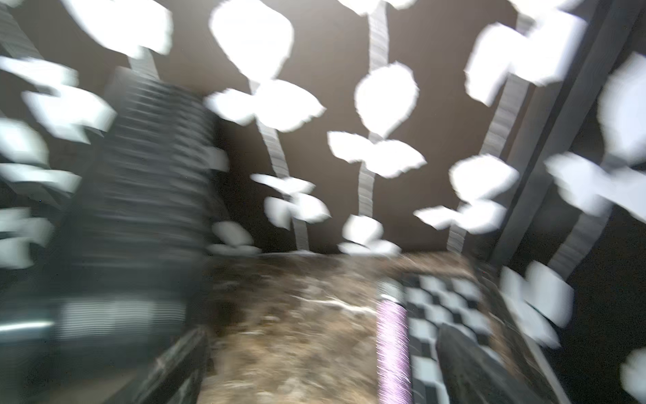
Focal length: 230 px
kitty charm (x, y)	no kitty charm visible
flat black-and-white checkered box (x, y)	(451,301)
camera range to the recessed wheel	not found
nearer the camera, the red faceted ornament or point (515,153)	not in frame
measured depth of point (211,354)	45 centimetres
pink glitter microphone visible	yes
